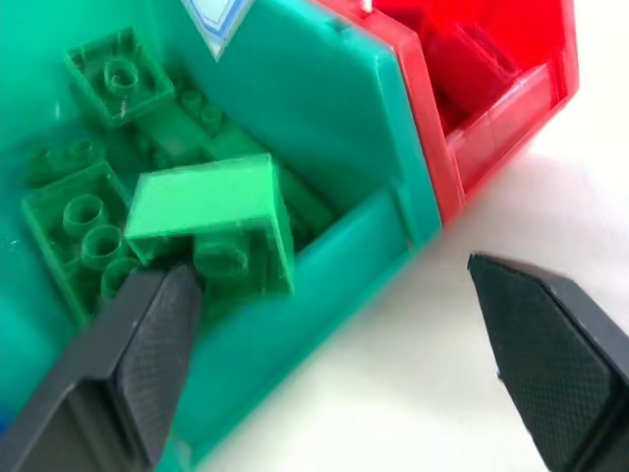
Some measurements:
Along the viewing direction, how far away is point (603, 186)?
185 mm.
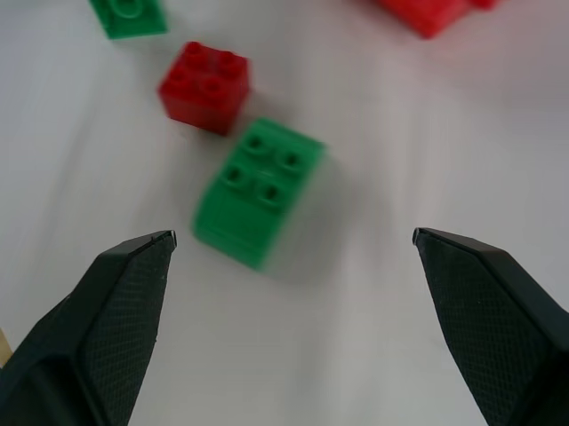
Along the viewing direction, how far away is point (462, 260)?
79 mm.
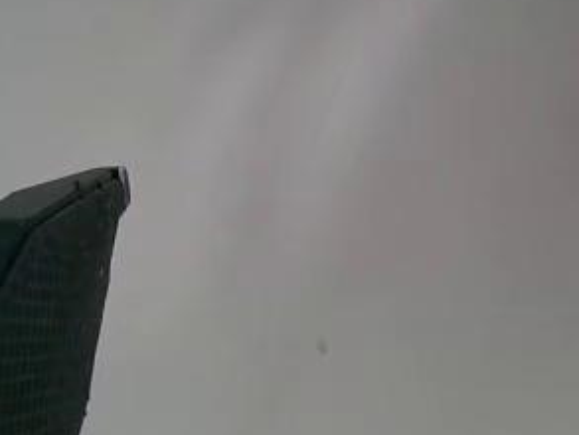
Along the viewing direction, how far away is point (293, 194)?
193 mm.
